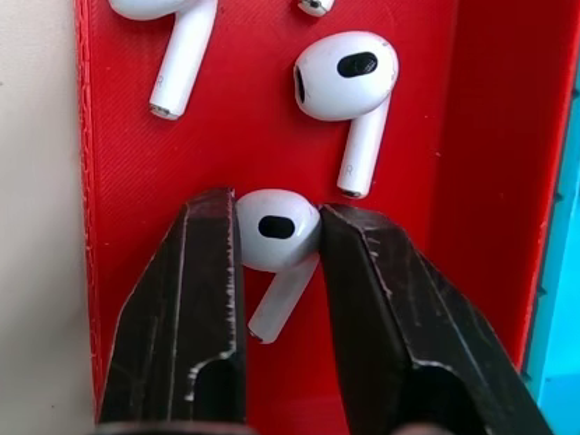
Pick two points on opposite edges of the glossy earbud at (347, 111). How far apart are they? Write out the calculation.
Actual size: about 1.7 cm
Edges: (296, 99), (385, 120)
Size in pixels = sqrt((385 - 296)^2 + (120 - 99)^2) = 91 px
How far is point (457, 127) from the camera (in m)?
0.105
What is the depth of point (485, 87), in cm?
9.8
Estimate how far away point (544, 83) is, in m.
0.085
